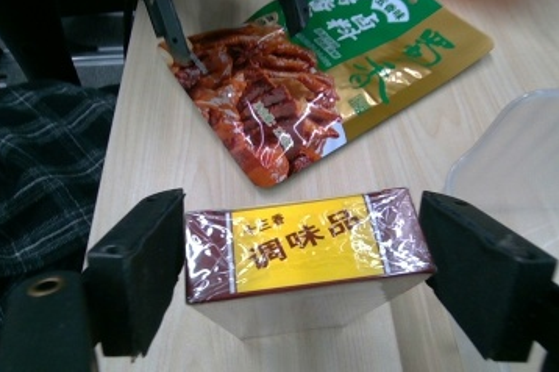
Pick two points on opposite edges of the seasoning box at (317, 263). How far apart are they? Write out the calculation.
Actual size ≈ 5.0 cm
Endpoints: (187, 278), (427, 251)
Size in pixels = √((427 − 187)² + (278 − 251)²) = 242 px
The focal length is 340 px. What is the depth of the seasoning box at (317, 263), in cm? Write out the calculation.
Distance = focal length × actual size ÷ size in pixels = 340 × 5.0 ÷ 242 = 7.0 cm
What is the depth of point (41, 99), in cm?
31.4
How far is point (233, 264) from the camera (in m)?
0.068
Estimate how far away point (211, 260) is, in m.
0.069
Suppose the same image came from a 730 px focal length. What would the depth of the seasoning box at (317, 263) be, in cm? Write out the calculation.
Distance = focal length × actual size ÷ size in pixels = 730 × 5.0 ÷ 242 = 15.1 cm
